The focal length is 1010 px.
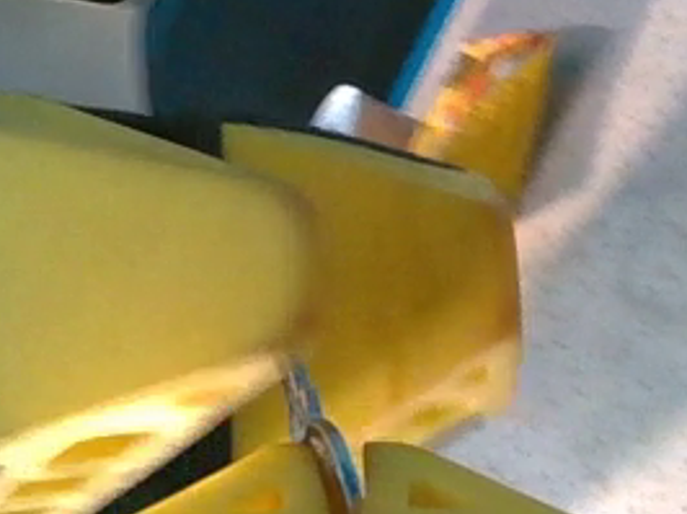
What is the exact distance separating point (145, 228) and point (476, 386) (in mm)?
51

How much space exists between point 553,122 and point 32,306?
1.392 feet

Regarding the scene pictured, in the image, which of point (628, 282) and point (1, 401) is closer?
point (1, 401)

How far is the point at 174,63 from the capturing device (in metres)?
0.727

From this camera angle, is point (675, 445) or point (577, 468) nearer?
point (675, 445)

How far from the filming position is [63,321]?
94 mm

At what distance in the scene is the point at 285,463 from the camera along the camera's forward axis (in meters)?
0.089

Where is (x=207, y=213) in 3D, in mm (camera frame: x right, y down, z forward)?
(-12, -4, 91)

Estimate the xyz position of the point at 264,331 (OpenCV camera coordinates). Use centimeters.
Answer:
(-0.7, 0.6, 9.0)

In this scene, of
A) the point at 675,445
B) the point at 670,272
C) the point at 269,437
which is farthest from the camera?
the point at 670,272

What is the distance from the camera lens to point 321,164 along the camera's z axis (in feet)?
0.364

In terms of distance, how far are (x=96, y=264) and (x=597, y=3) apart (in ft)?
1.482

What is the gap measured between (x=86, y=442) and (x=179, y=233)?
0.028 metres

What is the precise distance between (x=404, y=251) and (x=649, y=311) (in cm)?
27.4

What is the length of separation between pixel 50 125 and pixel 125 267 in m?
0.017

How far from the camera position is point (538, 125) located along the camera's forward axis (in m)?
0.504

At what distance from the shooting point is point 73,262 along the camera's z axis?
9.3 centimetres

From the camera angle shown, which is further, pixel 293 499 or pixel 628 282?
pixel 628 282

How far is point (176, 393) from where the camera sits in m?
0.093

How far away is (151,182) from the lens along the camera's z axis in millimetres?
92

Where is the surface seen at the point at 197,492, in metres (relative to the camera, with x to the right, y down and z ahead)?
(-0.012, 0.019, 0.084)

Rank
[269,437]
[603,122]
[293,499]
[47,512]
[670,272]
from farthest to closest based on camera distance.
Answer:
[603,122] → [670,272] → [269,437] → [47,512] → [293,499]

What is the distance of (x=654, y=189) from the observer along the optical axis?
0.394 metres
